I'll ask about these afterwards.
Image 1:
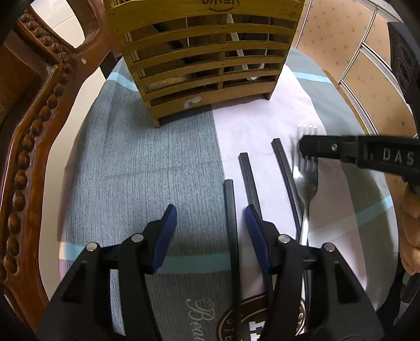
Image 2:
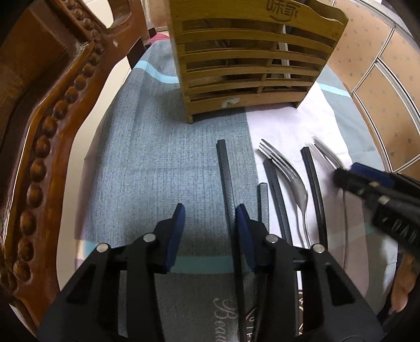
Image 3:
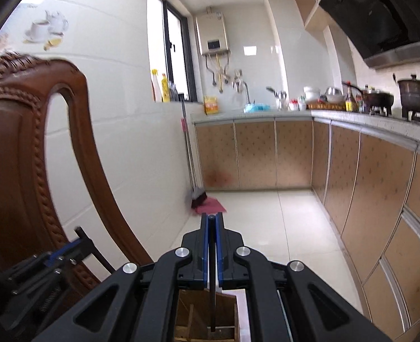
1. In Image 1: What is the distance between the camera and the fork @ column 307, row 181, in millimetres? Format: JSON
{"result_mm": 121}
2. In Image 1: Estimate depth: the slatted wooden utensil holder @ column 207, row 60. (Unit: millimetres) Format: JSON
{"result_mm": 114}
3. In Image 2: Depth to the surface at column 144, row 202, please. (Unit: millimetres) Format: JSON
{"result_mm": 122}
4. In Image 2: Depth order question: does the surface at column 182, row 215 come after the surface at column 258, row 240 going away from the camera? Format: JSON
{"result": true}
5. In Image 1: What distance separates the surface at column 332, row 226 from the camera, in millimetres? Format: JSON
{"result_mm": 104}
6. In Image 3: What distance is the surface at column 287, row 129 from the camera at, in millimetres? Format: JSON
{"result_mm": 1419}
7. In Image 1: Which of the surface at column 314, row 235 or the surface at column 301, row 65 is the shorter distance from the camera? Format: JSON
{"result": "surface at column 314, row 235"}
